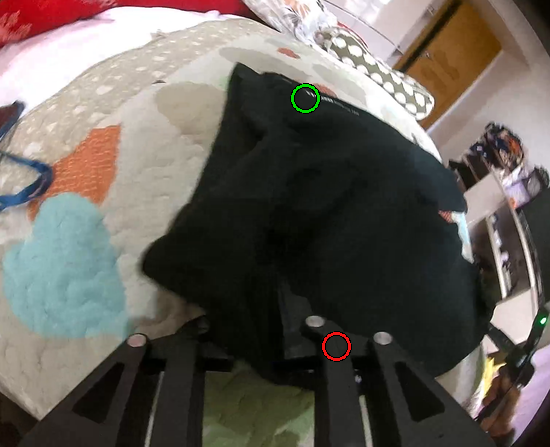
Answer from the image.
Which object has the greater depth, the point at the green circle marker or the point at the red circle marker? The point at the green circle marker.
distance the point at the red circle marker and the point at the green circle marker 22.9 cm.
